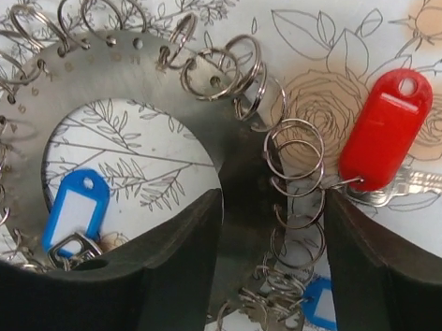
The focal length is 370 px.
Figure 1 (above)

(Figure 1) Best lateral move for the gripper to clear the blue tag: right.
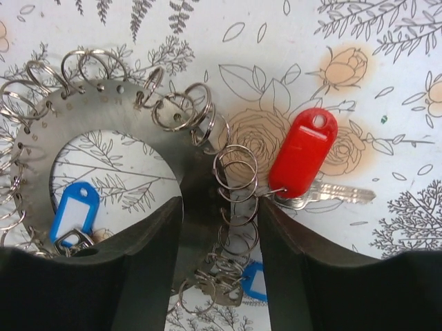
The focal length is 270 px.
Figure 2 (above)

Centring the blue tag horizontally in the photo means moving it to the right.
